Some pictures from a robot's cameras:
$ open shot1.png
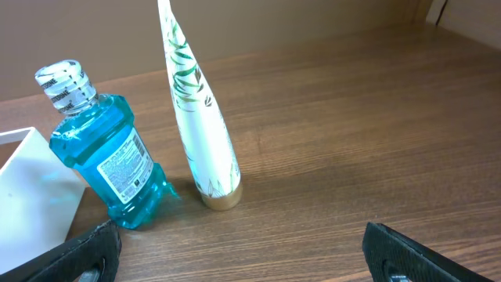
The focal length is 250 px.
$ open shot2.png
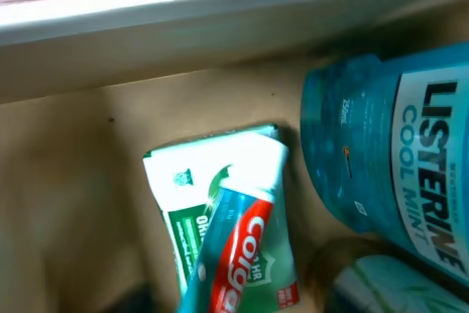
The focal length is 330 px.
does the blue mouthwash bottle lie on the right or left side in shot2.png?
right

